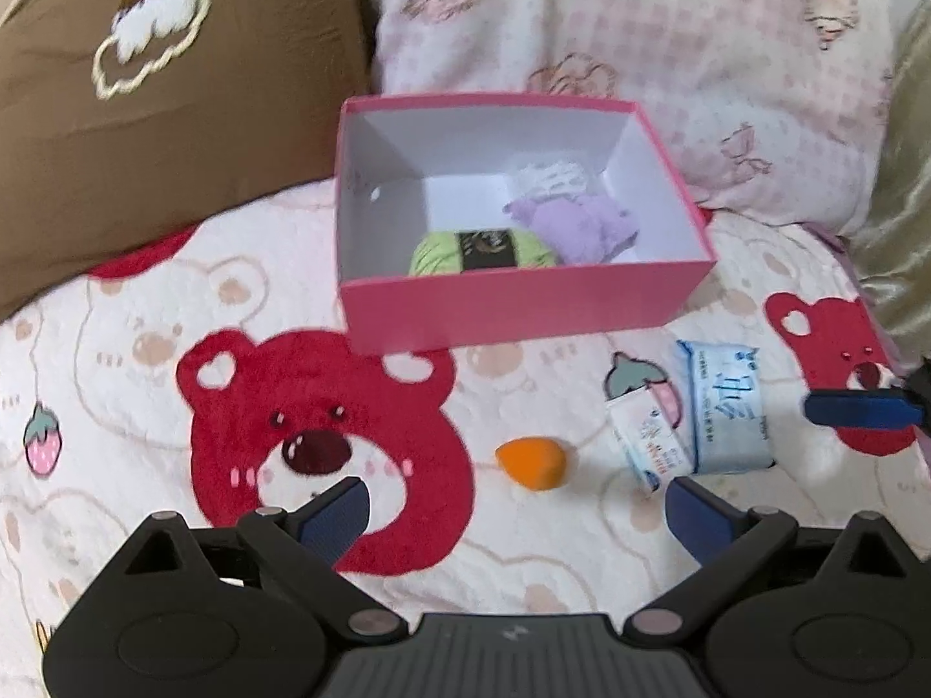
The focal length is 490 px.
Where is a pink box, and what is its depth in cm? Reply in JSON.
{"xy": [520, 307], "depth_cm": 35.9}
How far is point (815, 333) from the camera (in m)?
0.469
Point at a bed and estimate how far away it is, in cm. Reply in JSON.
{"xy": [119, 372], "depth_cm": 33.9}
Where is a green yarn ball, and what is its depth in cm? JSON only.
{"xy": [481, 253], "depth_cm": 35.5}
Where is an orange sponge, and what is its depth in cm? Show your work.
Position in the image: (531, 464)
Opposite edges: (496, 464), (568, 464)
Apparent size = 568 - 496 = 72 px
True size: about 5.4 cm
Depth = focal length * true size / apparent size = 490 * 5.4 / 72 = 36.8 cm
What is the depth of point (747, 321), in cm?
46.4
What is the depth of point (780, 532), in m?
0.081
